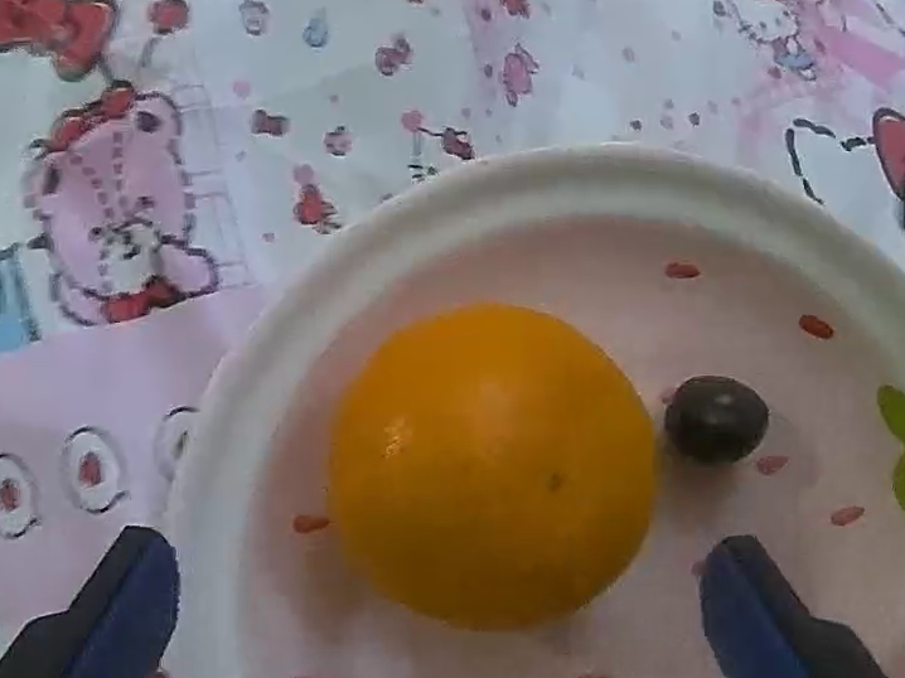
What's bigger in reality, the orange at (492, 458) or the dark fruit at (716, 417)?
the orange
To place the orange at (492, 458) at the dark fruit at (716, 417), which direction across the image would it travel, left or right?
right
